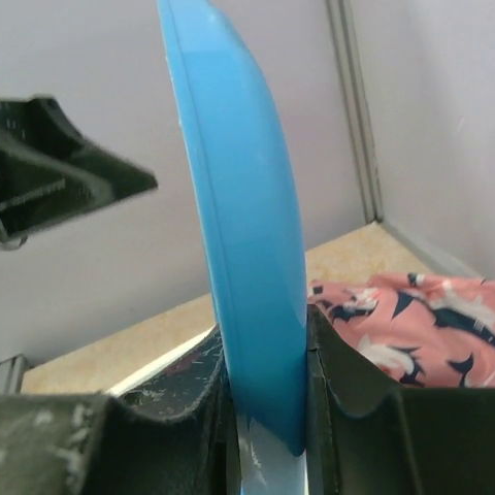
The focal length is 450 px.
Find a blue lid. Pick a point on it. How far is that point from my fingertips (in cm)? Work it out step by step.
Where the fingertips would meet: at (279, 312), depth: about 14.9 cm
Blue lid: at (231, 128), depth: about 8.2 cm
Forward = object depth - fingertip depth = 8.2 - 14.9 = -6.7 cm
Right of the fingertips: about -0.7 cm
Down from the fingertips: about -4.3 cm
Total distance = sqrt(forward^2 + right^2 + down^2) = sqrt((-6.7)^2 + (-0.7)^2 + (-4.3)^2) = 8.0 cm
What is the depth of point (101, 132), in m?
0.683
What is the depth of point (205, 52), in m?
0.083
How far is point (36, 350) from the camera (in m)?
0.820
